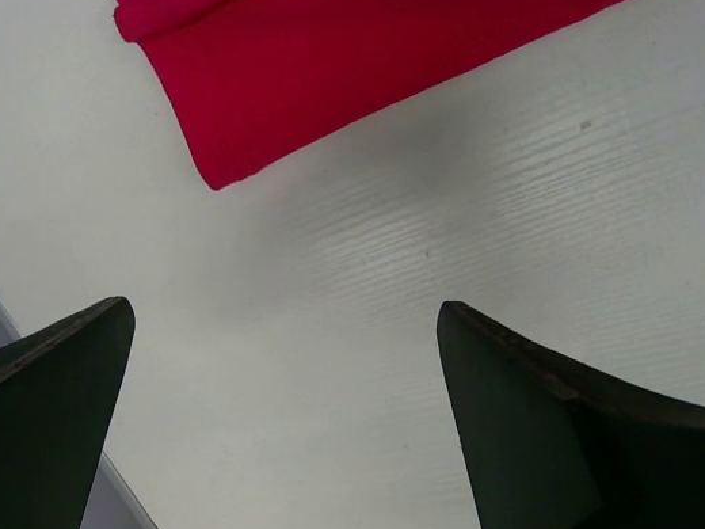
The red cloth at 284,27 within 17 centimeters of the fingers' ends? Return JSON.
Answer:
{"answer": true}
